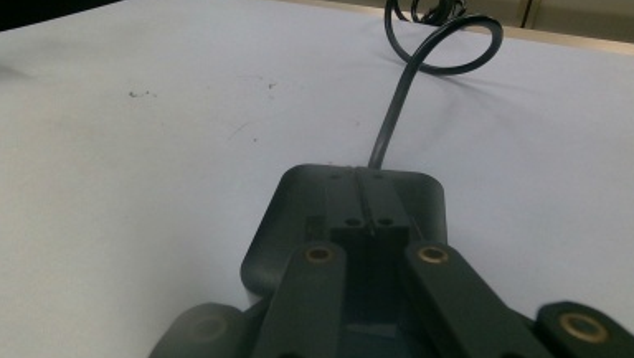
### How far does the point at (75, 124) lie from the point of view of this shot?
29.8 cm

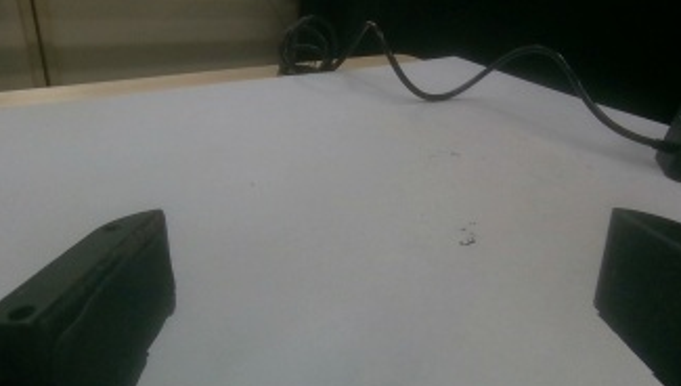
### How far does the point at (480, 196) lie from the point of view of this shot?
33.1 cm

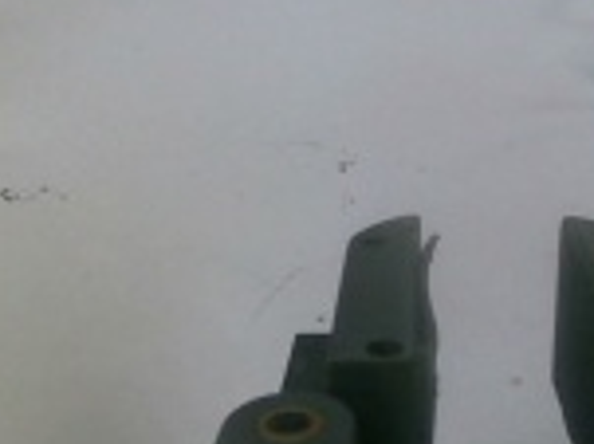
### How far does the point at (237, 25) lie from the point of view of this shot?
46.0 cm

